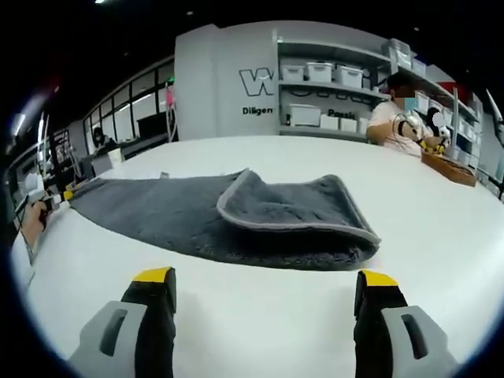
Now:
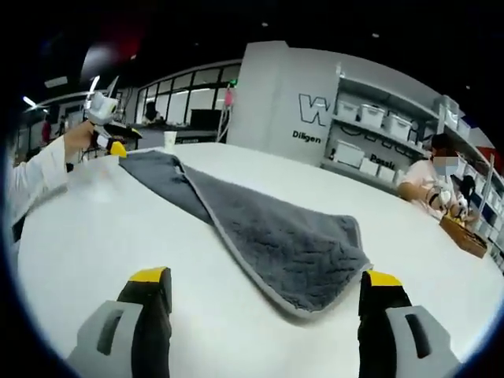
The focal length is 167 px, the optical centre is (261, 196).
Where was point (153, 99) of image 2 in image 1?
[99, 124]
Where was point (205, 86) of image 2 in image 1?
[144, 93]
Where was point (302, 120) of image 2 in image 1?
[249, 95]
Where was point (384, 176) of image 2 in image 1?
[347, 128]
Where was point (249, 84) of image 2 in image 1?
[186, 76]
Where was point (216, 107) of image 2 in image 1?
[161, 110]
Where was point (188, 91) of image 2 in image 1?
[130, 104]
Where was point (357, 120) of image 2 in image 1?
[305, 79]
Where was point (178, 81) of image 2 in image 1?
[117, 98]
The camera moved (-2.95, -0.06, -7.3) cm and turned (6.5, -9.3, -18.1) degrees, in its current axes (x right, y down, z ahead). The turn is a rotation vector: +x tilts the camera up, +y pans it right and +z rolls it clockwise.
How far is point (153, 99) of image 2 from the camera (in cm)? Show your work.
Match in image 1: (99, 124)
Lens distortion: too large to triangulate
Depth ≈ 408.9 cm
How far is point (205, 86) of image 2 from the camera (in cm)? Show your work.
Match in image 1: (144, 93)
Lens distortion: too large to triangulate
Depth ≈ 334.8 cm
